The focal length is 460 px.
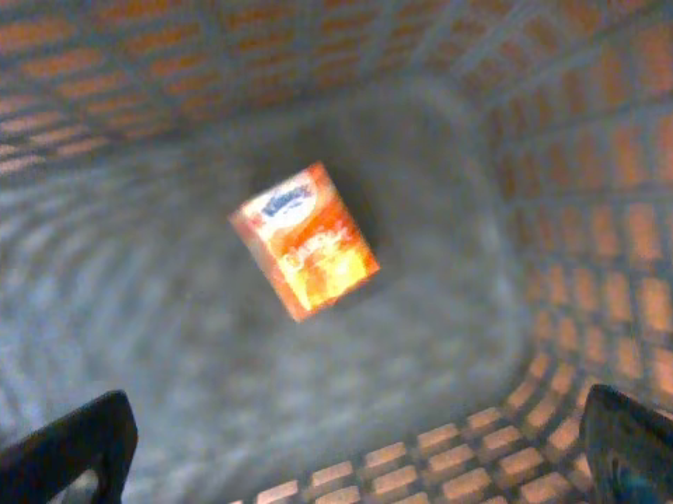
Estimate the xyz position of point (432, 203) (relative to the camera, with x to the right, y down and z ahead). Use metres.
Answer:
(0.065, -0.032, 0.303)

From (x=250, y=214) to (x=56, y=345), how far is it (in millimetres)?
145

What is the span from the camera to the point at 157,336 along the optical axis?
0.292 meters

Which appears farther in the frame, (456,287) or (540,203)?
(456,287)

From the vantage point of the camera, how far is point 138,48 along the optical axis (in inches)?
6.49

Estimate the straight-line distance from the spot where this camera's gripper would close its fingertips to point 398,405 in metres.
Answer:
0.235

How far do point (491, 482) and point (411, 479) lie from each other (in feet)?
0.153

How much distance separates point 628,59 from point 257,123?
0.197m

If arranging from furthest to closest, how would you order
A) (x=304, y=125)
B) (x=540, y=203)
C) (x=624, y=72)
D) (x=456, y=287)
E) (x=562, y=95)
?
(x=456, y=287) → (x=304, y=125) → (x=540, y=203) → (x=562, y=95) → (x=624, y=72)

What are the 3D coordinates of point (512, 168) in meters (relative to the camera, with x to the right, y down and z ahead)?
(0.109, -0.052, 0.276)

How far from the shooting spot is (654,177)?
180 mm

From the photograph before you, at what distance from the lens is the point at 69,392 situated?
288 millimetres

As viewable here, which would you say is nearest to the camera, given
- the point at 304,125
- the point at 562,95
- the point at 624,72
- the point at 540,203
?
the point at 624,72

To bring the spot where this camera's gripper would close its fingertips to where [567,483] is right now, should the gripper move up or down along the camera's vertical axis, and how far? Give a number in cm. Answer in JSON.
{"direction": "down", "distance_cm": 8.6}

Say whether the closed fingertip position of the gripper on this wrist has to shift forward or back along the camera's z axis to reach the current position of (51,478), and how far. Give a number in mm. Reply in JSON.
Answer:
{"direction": "back", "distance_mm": 23}

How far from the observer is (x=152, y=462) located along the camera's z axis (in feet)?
0.975

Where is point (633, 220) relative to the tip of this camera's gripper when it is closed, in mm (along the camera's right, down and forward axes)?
(130, -48, 103)

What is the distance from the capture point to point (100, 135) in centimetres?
23.9

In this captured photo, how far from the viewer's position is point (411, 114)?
0.964ft

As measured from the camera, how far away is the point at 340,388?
0.309 metres

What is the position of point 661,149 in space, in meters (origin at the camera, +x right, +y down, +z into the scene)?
(0.129, -0.041, 0.173)

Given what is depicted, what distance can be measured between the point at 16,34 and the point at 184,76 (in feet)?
0.222

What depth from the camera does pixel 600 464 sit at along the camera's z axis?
3.34 inches

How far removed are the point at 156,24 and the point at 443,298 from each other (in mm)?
233

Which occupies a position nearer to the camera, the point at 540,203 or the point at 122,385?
the point at 540,203

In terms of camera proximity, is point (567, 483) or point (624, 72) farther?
point (567, 483)

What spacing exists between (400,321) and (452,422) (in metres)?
0.076
